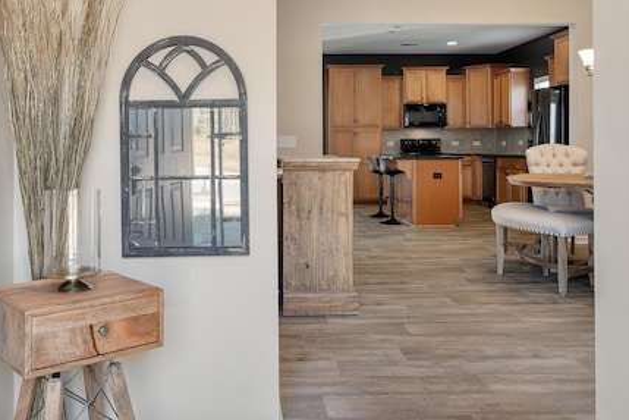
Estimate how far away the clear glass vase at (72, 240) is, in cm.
172.2
